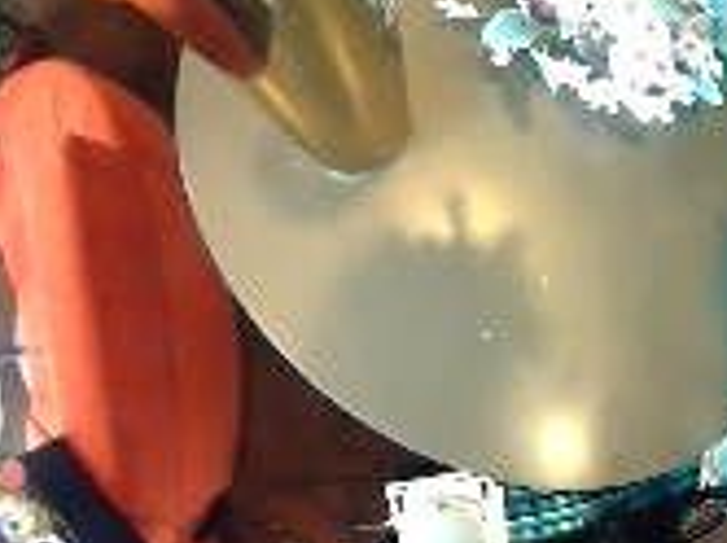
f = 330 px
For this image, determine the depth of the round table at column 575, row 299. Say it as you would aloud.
twenty-seven centimetres

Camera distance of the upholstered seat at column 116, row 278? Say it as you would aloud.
sixty centimetres

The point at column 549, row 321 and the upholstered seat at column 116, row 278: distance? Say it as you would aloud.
seventy-eight centimetres

